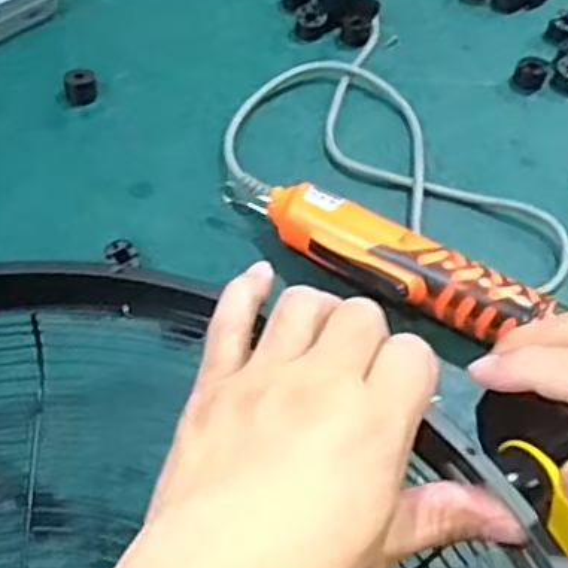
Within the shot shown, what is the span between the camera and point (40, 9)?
26.30 inches

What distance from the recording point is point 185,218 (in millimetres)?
566

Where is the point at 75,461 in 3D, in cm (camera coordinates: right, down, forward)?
(-11.4, 9.7, 46.1)

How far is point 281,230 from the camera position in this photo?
0.554m

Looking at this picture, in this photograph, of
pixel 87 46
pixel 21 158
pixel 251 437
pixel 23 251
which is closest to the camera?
pixel 251 437

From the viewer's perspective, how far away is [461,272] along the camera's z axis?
0.516 m

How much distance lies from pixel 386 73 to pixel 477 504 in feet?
1.396

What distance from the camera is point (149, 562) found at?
0.274 m

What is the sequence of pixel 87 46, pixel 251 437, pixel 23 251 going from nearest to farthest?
pixel 251 437 < pixel 23 251 < pixel 87 46

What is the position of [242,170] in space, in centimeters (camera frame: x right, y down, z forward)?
(-2.9, -7.8, 58.9)

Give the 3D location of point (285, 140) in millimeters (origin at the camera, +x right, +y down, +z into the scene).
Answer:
(1, -104, 620)

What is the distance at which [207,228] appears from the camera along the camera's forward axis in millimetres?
559

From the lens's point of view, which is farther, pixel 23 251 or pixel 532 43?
pixel 532 43

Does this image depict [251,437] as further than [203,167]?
No

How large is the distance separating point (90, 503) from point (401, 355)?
0.695ft

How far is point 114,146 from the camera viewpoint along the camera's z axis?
60.7 cm

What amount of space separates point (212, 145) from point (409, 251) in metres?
0.177

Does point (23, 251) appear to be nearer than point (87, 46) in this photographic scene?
Yes

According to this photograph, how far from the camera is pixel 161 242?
54.8cm

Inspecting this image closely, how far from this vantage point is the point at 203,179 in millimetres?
593

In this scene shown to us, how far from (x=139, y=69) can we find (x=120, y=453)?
32.2 centimetres

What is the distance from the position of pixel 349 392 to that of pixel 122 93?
0.398 m

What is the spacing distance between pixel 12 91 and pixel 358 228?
0.294 m
